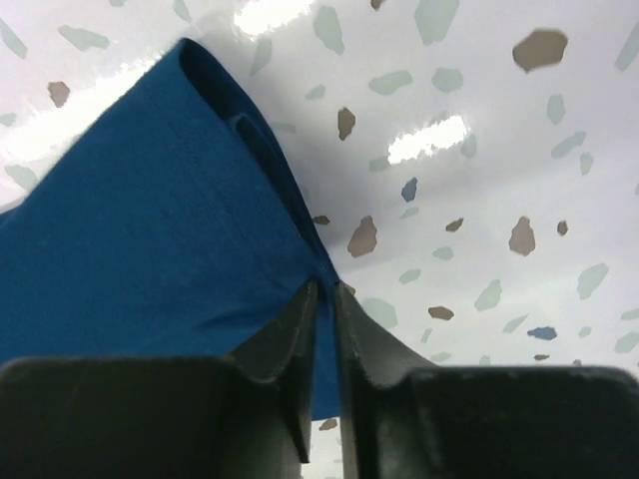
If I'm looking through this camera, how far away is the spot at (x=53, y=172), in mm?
The spot at (x=53, y=172) sits about 167 millimeters away.
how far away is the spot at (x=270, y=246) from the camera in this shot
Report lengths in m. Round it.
Its depth is about 0.17 meters.
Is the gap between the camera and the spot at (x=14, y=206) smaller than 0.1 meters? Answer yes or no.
no
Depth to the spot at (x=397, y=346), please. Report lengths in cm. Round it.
Close to 9 centimeters.
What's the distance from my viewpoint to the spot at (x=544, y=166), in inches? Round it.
Roughly 7 inches from the viewpoint.
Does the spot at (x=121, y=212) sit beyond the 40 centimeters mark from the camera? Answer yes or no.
no
